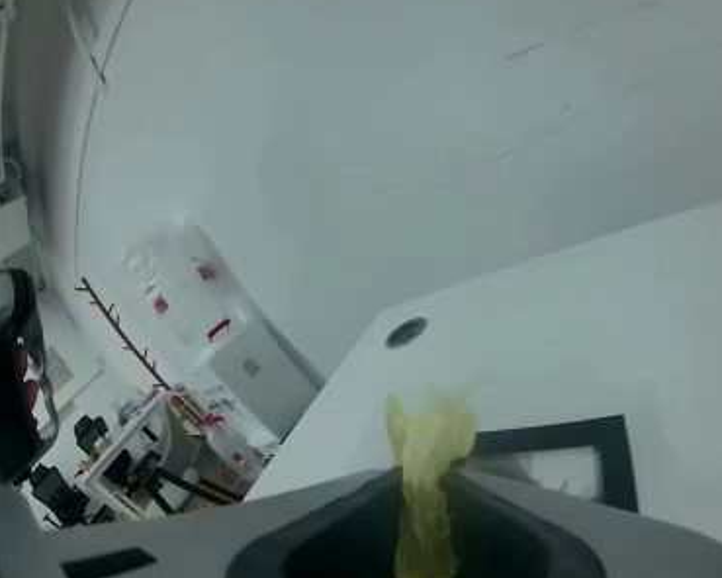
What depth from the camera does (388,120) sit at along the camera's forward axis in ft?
1.953

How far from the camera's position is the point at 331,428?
308 mm

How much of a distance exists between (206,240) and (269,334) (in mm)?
427

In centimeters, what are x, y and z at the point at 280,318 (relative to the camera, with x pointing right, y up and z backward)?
(-30.2, -10.7, -112.2)

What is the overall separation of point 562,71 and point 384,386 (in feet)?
1.946

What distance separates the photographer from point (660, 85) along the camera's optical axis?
29.2cm

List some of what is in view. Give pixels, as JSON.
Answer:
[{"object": "yellow cloth", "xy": [427, 484]}]

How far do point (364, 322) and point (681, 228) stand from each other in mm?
807

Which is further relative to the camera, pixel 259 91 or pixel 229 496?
pixel 229 496

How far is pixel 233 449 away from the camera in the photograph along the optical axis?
5.204 ft

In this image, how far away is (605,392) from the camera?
5.40 inches

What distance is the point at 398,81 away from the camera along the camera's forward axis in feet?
1.788

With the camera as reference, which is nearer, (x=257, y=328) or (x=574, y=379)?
(x=574, y=379)

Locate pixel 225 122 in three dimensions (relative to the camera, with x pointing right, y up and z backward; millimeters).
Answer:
(-404, 478, -808)

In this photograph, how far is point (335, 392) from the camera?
375 millimetres

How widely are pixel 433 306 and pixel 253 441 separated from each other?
113.7cm

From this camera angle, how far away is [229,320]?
45.05 inches

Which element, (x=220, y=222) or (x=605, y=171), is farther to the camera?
(x=220, y=222)
